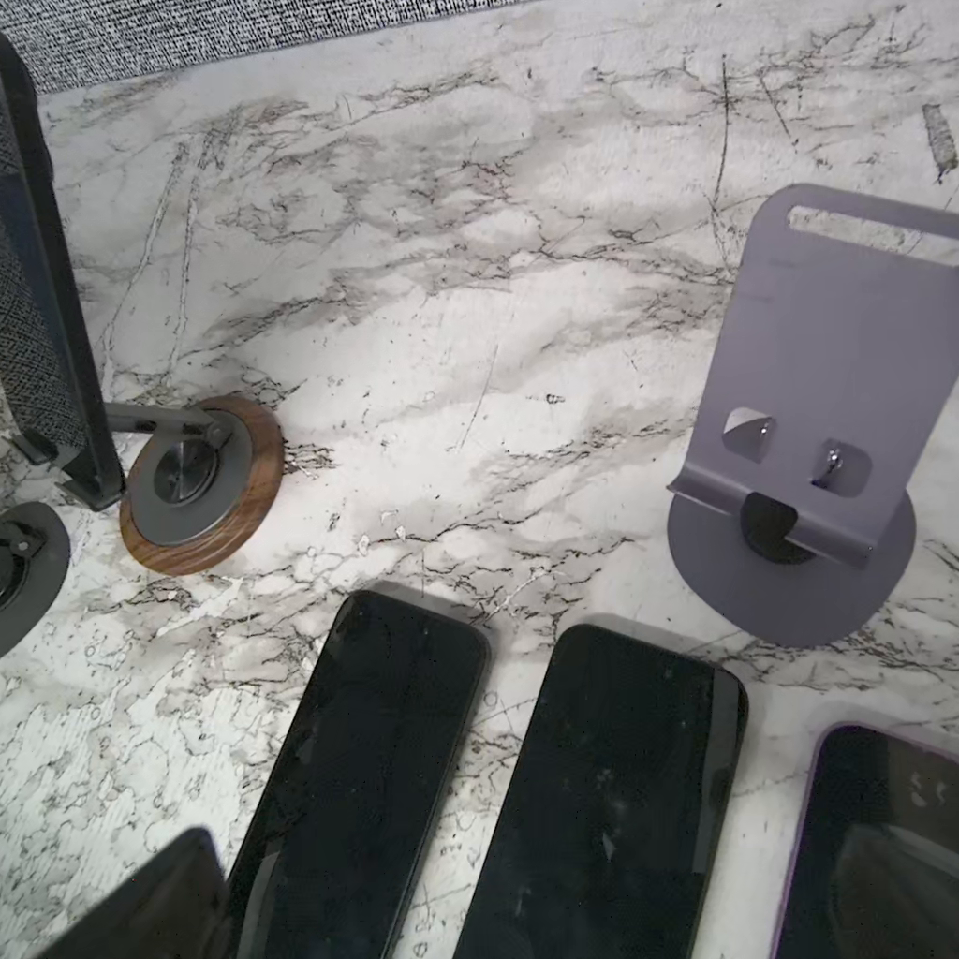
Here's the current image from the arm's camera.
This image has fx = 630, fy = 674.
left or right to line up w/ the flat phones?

right

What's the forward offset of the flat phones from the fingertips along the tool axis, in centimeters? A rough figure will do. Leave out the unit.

8

